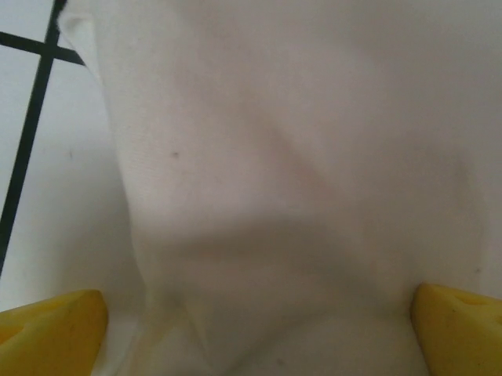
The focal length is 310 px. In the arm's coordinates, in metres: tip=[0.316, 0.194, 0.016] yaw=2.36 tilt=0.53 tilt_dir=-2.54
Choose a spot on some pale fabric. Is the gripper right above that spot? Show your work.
Pale fabric: pixel (290, 180)
Where the gripper would land: (257, 304)
Gap right in the picture ≈ 0.013 m
Gap up in the picture ≈ 0.038 m
Picture right, in the arm's axes = (cos(yaw), sin(yaw)) = (cos(2.36), sin(2.36)) = (-0.710, 0.704)
Picture up, in the arm's axes = (-sin(yaw), cos(yaw)) = (-0.704, -0.710)
Move = gap right × picture right + gap up × picture up = 0.013 × (-0.710, 0.704) + 0.038 × (-0.704, -0.710) = (-0.036, -0.018) m
Target = tip + move = (0.316, 0.194) + (-0.036, -0.018) = (0.280, 0.176) m
Length of the move = √((-0.036)² + (-0.018)²) = 0.040 m
Lined up (within 0.02 m)? 0.040 ≥ 0.02, so no
